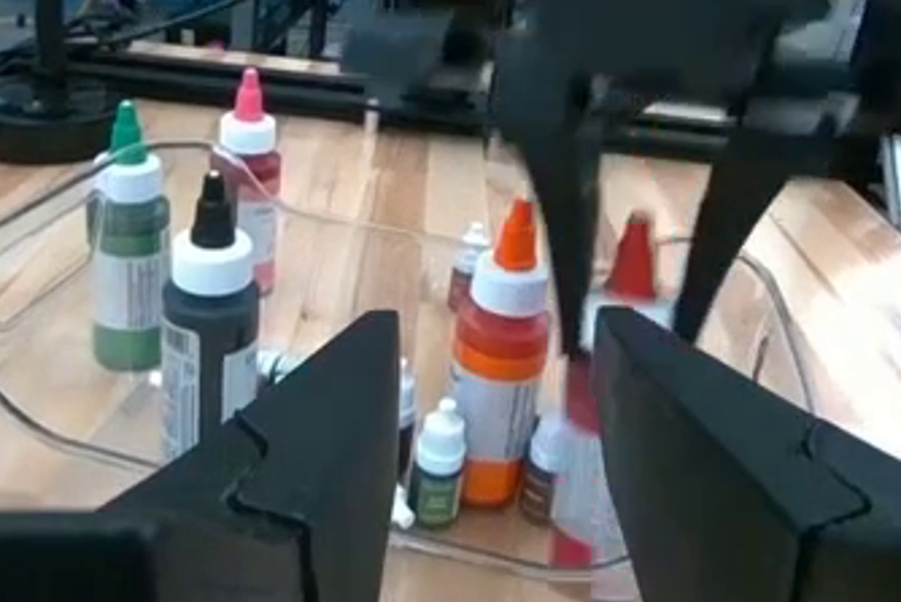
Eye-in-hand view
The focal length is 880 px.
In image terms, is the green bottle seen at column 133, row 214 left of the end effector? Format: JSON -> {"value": true}
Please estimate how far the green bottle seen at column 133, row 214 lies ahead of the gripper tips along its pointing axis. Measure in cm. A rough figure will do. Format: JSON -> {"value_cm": 24}
